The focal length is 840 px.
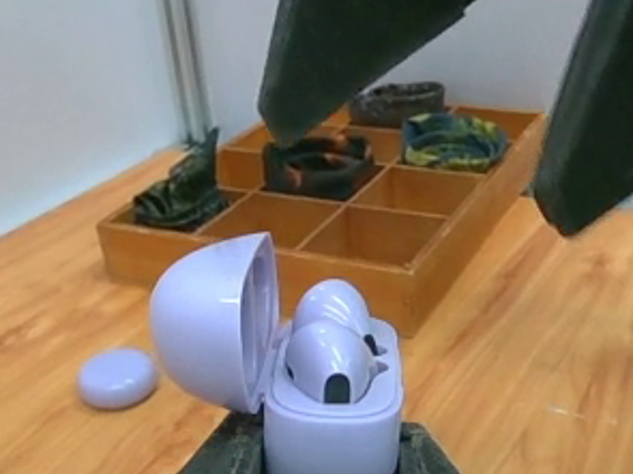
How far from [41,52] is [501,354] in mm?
547

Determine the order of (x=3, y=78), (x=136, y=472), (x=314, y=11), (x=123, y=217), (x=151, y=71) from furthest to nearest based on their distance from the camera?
(x=151, y=71), (x=3, y=78), (x=123, y=217), (x=136, y=472), (x=314, y=11)

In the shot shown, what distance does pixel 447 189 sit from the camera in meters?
0.686

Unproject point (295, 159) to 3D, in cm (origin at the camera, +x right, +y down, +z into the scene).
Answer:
(-1.7, -6.1, 69.5)

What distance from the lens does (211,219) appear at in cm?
65.2

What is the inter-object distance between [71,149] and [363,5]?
2.352 feet

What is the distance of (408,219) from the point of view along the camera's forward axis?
24.42 inches

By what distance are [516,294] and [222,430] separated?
0.490 metres

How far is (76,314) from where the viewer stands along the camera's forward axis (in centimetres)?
62.8

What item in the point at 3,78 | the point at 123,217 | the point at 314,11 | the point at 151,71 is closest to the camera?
the point at 314,11

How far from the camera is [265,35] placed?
94.2 centimetres

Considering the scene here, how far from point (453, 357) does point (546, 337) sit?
0.208 ft

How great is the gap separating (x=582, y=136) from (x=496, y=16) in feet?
2.338

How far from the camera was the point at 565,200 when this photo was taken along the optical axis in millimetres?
130

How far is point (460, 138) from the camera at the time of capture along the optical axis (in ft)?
2.426

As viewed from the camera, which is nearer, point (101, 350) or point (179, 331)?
point (179, 331)

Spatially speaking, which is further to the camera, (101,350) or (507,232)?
(507,232)

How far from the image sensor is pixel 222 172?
30.86 inches

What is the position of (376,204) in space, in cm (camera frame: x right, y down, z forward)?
(4.9, -2.5, 68.4)

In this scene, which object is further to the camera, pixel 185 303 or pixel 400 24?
pixel 400 24

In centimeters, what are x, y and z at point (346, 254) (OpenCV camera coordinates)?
(2.3, 1.4, 65.0)

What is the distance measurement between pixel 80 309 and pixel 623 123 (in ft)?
1.819

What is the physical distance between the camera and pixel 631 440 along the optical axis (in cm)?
44.0
